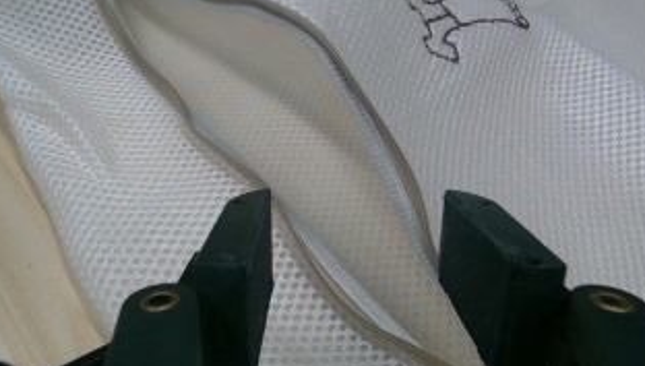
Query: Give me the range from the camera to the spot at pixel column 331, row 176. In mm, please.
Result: About 199 mm.
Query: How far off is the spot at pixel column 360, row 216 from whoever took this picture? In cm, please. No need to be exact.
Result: About 19 cm.
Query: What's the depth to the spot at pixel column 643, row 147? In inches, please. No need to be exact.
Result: About 8 in.
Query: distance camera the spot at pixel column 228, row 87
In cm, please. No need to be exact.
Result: About 23 cm.
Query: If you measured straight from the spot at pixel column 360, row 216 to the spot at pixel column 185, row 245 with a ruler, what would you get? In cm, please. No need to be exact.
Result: About 7 cm.
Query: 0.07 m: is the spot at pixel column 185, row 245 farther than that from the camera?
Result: Yes.
